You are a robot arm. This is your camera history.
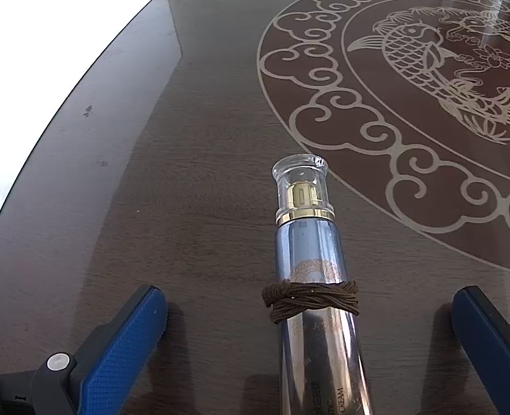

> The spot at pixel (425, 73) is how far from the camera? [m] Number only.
0.178
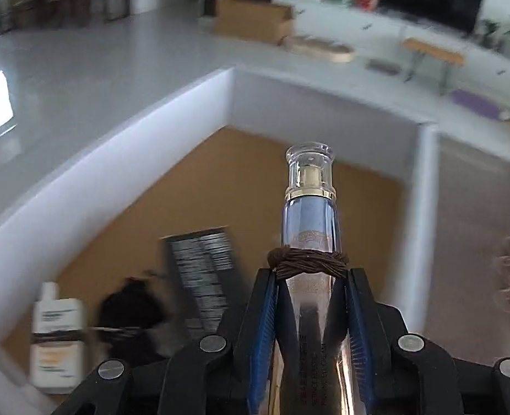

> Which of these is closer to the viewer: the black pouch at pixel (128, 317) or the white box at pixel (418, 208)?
black pouch
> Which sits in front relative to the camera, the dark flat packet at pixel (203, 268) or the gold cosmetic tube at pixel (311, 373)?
gold cosmetic tube
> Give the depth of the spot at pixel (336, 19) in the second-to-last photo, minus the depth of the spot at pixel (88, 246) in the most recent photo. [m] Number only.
-0.109
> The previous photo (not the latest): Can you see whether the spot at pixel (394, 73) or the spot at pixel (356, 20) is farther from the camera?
spot at pixel (356, 20)
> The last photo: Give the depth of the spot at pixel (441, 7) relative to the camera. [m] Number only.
2.147
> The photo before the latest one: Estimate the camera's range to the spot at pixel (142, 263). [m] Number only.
0.134
